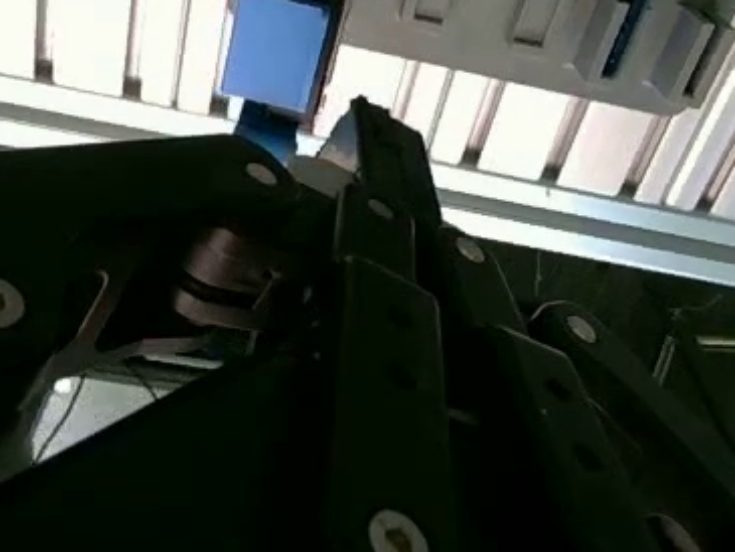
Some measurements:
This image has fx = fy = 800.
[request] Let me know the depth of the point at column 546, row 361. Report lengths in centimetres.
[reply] 10.1
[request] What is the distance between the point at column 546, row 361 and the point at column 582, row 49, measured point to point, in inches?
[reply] 10.2
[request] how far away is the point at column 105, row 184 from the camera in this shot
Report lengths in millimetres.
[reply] 96
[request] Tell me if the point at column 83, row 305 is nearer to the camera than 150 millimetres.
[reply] yes
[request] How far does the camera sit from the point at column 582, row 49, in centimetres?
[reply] 32.8
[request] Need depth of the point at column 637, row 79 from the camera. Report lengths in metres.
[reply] 0.344
